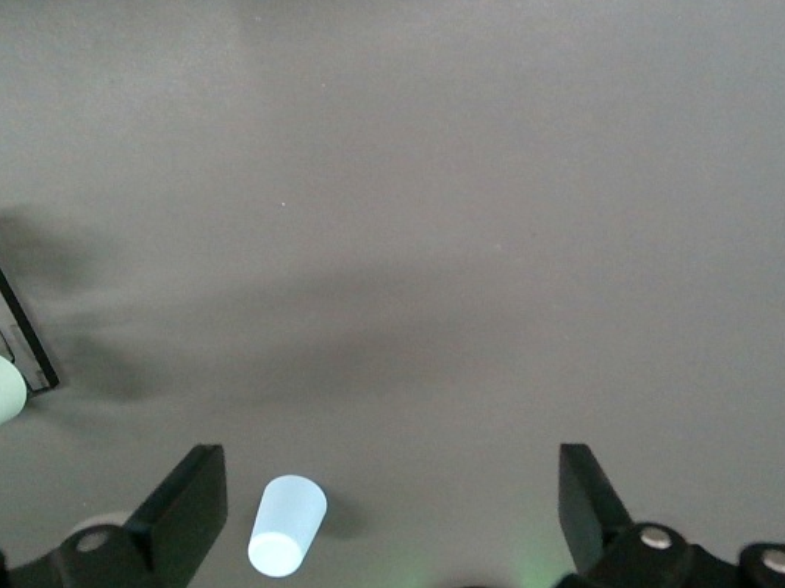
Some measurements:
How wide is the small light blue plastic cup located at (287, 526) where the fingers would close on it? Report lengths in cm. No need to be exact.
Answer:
About 7 cm.
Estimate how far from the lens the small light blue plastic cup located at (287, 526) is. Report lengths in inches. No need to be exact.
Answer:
It's 23 in away.
